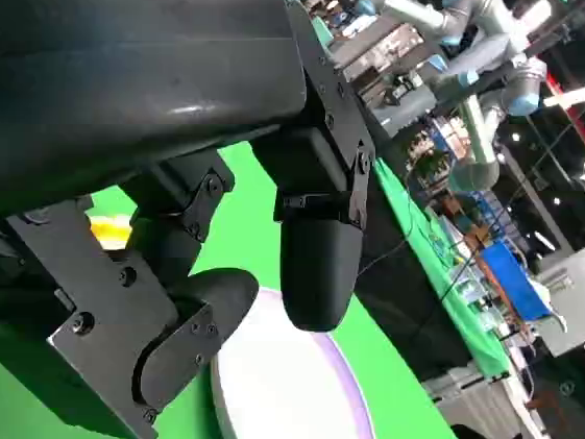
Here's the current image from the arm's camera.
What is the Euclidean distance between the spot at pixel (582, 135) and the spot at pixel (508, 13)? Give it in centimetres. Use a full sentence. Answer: The distance separating the spot at pixel (582, 135) and the spot at pixel (508, 13) is roughly 395.1 centimetres.
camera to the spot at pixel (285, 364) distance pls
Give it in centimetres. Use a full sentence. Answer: From the lens, the spot at pixel (285, 364) is about 36.4 centimetres away.
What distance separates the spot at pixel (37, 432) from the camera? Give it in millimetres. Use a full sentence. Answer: The spot at pixel (37, 432) has a depth from the camera of 182 millimetres.
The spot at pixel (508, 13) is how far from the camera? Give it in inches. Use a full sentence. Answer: The estimated depth of the spot at pixel (508, 13) from the camera is 61.9 inches.
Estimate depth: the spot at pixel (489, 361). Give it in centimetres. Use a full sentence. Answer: The camera sees the spot at pixel (489, 361) at a depth of 100.5 centimetres.
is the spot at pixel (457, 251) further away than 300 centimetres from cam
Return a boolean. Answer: false
